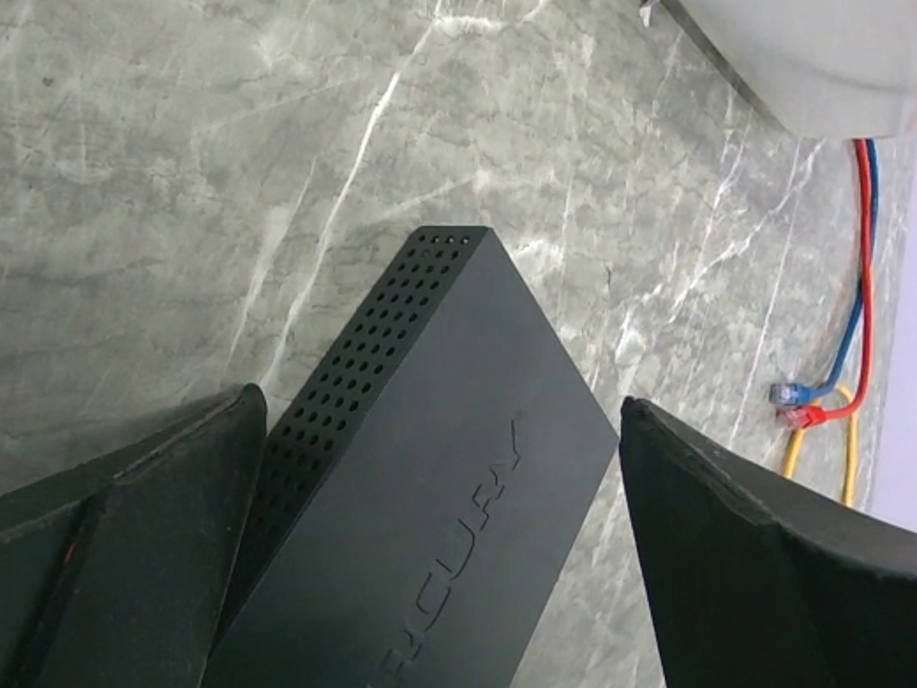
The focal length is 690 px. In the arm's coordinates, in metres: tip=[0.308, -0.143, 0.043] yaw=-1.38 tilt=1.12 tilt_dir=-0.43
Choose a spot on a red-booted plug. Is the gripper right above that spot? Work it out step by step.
Red-booted plug: at (810, 415)
Going straight down, the gripper lands at: (418, 406)
Offset right in the image ~ 0.364 m
Offset up in the image ~ -0.055 m
Image right, in the arm's axes = (cos(yaw), sin(yaw)) = (cos(-1.38), sin(-1.38)) = (0.190, -0.982)
Image up, in the arm's axes = (-sin(yaw), cos(yaw)) = (0.982, 0.190)
Move = offset right * image right + offset up * image up = 0.364 * (0.190, -0.982) + (-0.055) * (0.982, 0.190) = (0.015, -0.368) m
New position = tip + move = (0.308, -0.143) + (0.015, -0.368) = (0.323, -0.511) m
Length of the move = sqrt(0.015**2 + (-0.368)**2) = 0.368 m
Lined up (within 0.02 m)? 0.368 >= 0.02, so no
